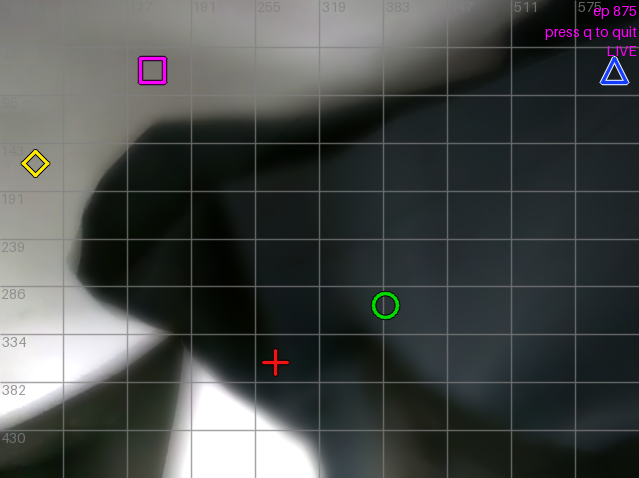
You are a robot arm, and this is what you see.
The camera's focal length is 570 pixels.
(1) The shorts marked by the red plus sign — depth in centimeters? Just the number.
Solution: 16.6
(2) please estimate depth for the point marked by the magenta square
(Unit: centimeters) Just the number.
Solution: 11.9
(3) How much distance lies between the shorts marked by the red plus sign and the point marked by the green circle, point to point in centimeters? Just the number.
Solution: 3.6
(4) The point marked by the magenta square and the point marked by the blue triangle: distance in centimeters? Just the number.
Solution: 10.6
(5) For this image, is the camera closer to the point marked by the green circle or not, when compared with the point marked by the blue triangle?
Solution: no
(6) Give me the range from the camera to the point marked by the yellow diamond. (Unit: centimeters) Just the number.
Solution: 12.6
